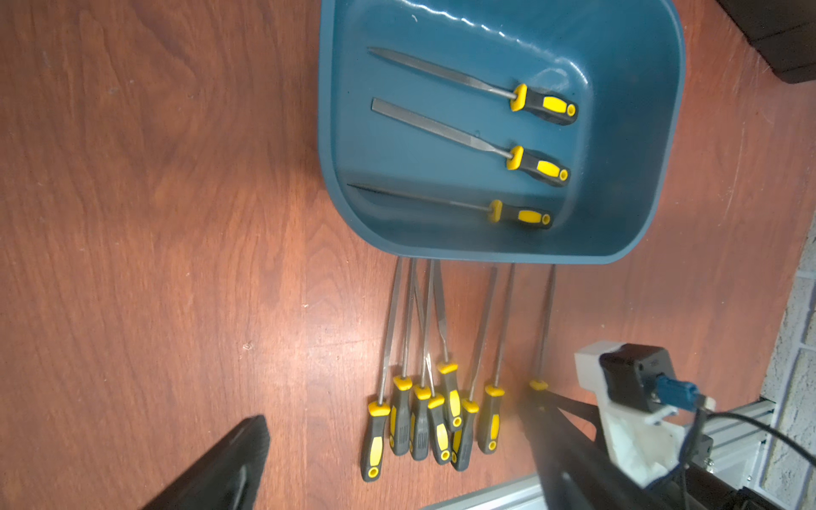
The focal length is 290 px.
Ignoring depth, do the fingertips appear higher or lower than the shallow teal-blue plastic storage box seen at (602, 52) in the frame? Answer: lower
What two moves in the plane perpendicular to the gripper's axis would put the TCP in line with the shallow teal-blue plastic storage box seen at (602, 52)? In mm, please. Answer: 155 to the right; 123 up
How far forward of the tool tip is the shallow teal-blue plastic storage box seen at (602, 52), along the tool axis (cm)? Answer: 20.4
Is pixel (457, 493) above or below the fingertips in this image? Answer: below
